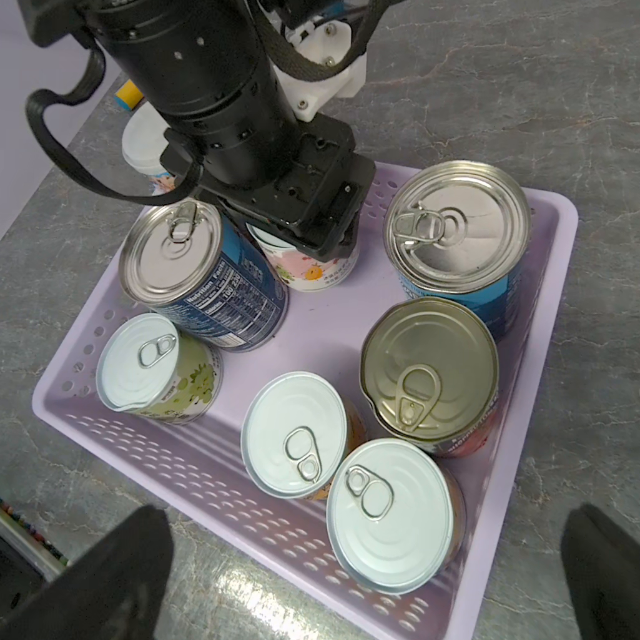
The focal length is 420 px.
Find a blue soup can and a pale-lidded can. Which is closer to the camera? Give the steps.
Blue soup can: pixel (194, 271), depth: about 28.7 cm
Pale-lidded can: pixel (428, 362), depth: about 22.5 cm
Depths: 22.5 < 28.7
Answer: pale-lidded can
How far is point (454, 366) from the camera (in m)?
0.221
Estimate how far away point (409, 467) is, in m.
0.246
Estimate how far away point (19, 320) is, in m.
0.471
